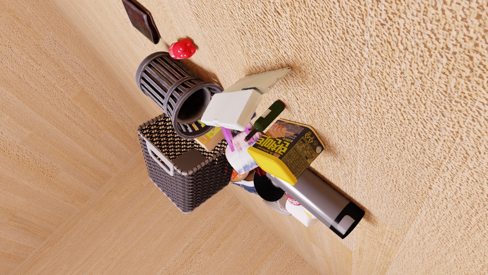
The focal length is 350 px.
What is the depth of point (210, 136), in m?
1.019
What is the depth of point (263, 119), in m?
0.670
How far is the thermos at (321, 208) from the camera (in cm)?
85.7
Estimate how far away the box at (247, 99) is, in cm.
62.2
